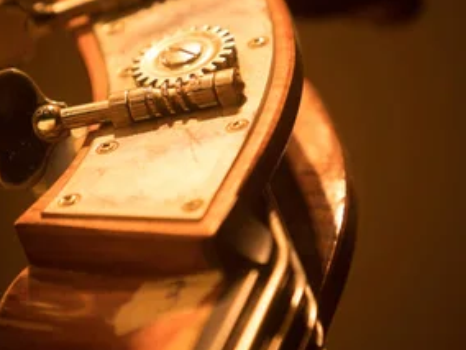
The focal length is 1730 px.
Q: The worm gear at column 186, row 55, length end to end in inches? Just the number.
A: 1.5
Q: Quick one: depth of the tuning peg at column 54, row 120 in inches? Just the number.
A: 23.3
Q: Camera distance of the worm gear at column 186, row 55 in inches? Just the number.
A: 24.0
